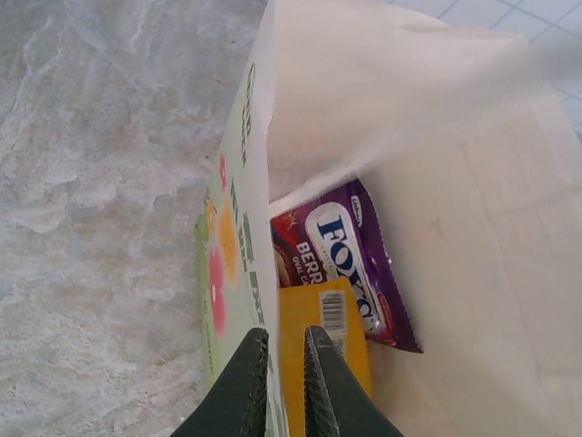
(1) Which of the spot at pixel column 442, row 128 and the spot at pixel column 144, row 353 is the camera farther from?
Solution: The spot at pixel column 144, row 353
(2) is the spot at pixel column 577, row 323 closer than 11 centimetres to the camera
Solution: No
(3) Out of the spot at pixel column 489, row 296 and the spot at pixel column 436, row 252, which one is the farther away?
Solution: The spot at pixel column 436, row 252
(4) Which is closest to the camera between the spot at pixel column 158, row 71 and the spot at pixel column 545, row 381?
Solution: The spot at pixel column 545, row 381
